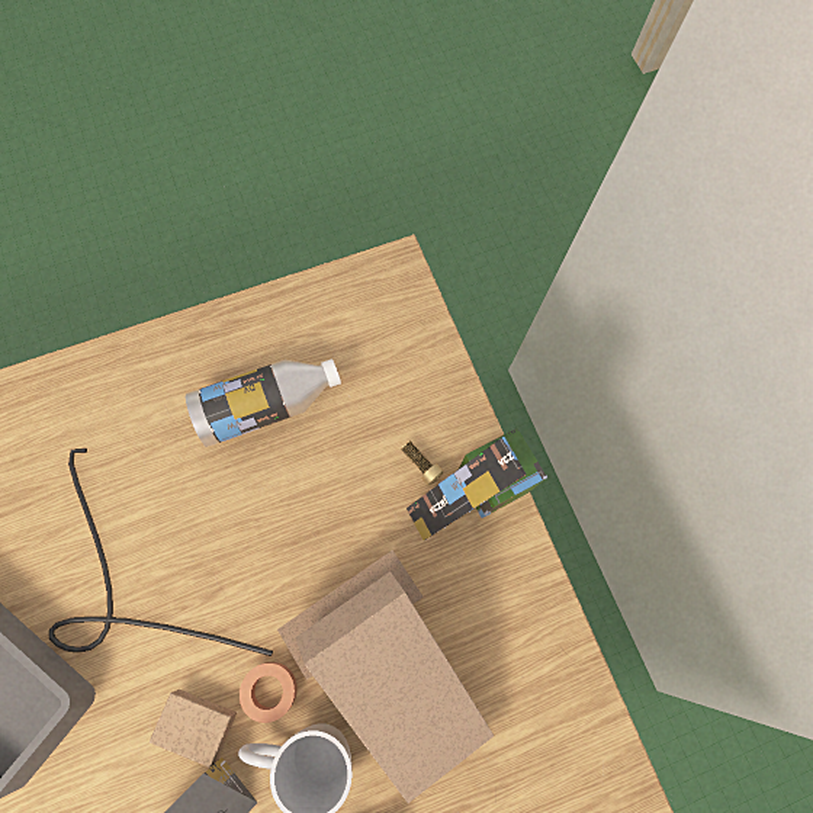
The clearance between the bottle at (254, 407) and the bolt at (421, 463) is 10 cm.
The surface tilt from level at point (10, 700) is 0°.
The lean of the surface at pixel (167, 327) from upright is 90°.
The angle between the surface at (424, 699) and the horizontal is 35°.
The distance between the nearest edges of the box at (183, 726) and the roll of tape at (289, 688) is 1 cm.
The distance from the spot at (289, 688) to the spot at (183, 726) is 11 cm.
